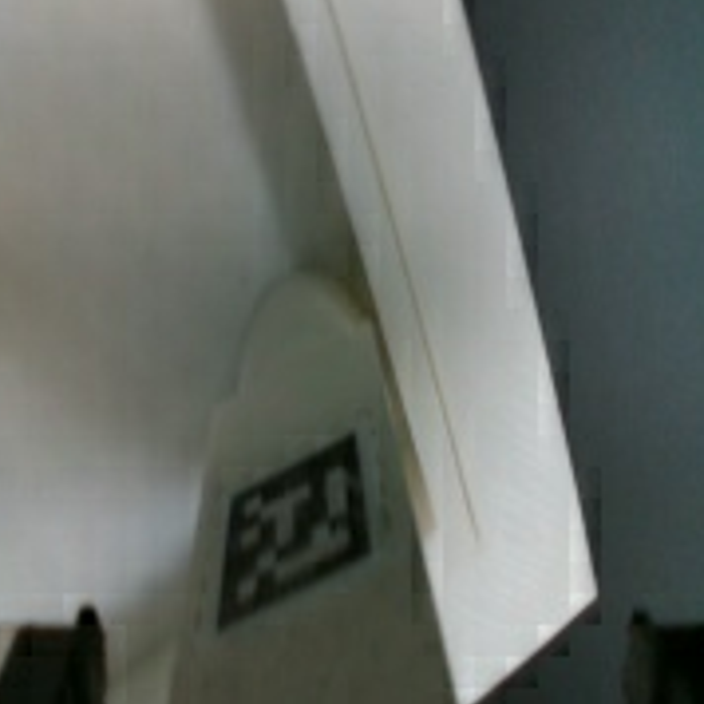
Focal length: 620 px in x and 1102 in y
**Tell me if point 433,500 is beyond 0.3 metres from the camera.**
No.

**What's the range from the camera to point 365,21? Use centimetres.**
Around 10.7 centimetres.

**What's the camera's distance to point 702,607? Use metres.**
Around 0.174 metres.

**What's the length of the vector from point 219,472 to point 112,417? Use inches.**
Around 2.1 inches.

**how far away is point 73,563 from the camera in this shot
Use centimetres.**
Around 14.6 centimetres.

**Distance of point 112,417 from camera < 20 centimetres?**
Yes.

